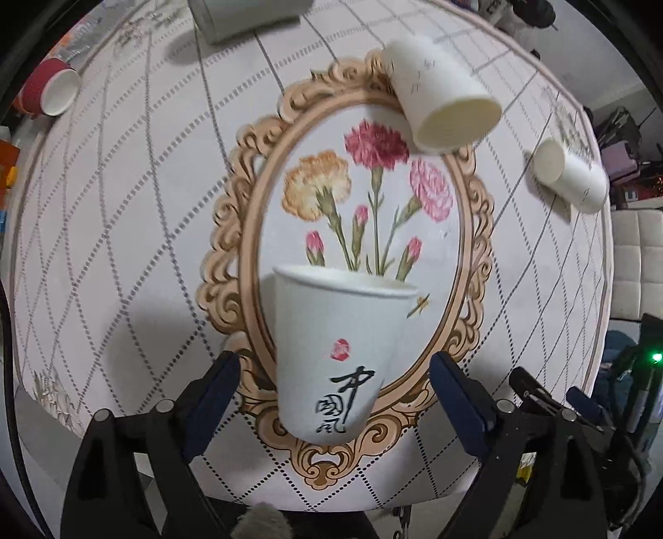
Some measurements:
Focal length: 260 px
Q1. I want to know how far the spot at x=212, y=131 is from the camera. Use inches.
A1. 5.8 in.

Q2. What depth would a depth sensor at the camera report for the spot at x=303, y=214 (inches)?
A2. 6.3 in.

Q3. How far off is the spot at x=481, y=218 from whoever took this picture (inches)?
A3. 7.1 in.

